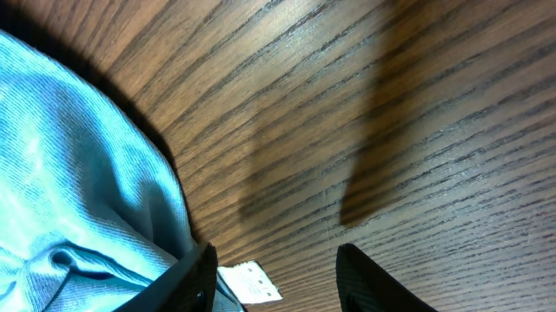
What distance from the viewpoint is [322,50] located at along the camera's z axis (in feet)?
0.252

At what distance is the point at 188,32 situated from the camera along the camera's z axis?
0.276 feet

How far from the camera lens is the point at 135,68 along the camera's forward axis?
0.095 m

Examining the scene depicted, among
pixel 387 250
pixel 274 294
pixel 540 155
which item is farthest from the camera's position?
pixel 274 294

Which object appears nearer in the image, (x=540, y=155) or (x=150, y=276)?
(x=540, y=155)

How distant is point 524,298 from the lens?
0.098m

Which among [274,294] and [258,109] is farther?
[274,294]

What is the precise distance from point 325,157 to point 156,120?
0.204 ft

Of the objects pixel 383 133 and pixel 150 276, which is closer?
pixel 383 133

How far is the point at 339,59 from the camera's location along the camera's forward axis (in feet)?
0.252

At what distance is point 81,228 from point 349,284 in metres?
0.092

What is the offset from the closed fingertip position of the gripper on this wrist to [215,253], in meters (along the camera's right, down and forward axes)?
(-0.020, -0.001, 0.001)

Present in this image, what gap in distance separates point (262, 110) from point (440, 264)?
0.084m

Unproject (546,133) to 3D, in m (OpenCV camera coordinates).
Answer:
(0.070, -0.006, 0.072)

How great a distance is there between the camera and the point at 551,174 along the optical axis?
0.077 m

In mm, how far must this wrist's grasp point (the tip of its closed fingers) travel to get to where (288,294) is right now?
48

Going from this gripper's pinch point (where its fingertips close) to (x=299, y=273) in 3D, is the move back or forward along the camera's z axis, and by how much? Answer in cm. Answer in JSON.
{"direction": "forward", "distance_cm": 2.8}

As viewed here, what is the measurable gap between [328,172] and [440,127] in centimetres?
3.5

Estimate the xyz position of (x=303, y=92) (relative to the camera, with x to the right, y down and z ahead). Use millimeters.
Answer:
(8, -19, 84)

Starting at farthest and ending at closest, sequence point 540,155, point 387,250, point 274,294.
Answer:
point 274,294 → point 387,250 → point 540,155

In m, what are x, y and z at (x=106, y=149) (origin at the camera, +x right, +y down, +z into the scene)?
(-0.060, -0.002, 0.100)

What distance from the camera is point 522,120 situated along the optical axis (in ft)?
0.237

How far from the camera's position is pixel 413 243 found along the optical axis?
0.327ft

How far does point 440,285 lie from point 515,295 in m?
0.024

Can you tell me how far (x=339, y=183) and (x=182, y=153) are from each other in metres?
0.059

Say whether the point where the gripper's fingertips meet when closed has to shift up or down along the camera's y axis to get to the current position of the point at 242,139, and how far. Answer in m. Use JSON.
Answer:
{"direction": "up", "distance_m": 0.040}

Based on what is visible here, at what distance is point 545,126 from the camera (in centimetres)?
7.2
